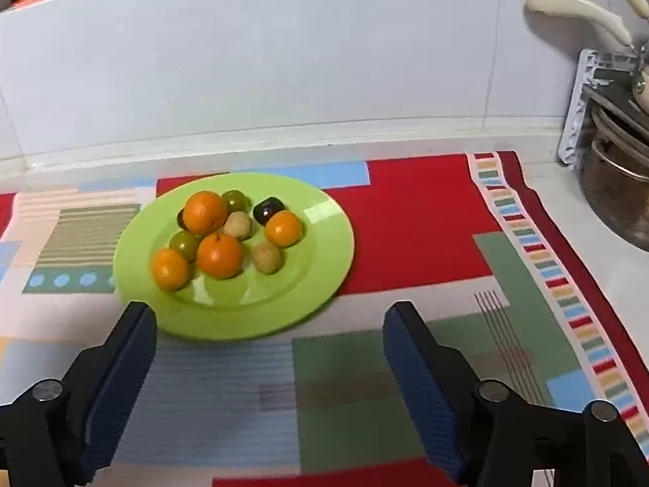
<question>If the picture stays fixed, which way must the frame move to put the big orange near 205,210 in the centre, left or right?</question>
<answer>left</answer>
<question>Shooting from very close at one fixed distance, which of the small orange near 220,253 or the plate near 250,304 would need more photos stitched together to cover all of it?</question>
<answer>the plate</answer>
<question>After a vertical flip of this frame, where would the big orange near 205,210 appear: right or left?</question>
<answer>left</answer>
